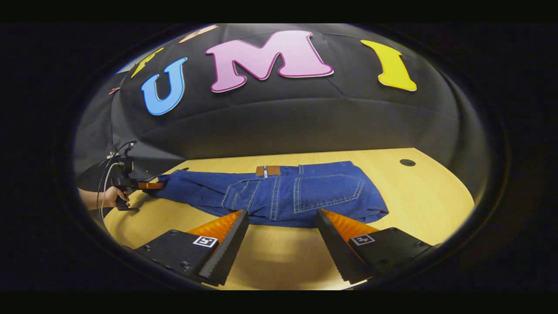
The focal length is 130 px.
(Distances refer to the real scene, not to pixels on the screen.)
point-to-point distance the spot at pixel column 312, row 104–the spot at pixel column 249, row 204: 33.4 cm
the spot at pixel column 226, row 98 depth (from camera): 33.9 cm
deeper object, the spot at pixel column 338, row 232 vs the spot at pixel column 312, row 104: the spot at pixel column 312, row 104
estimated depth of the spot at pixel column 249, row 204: 23.9 cm
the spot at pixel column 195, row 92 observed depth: 30.9 cm
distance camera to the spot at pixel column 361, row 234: 7.4 cm
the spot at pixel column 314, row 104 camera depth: 32.6 cm
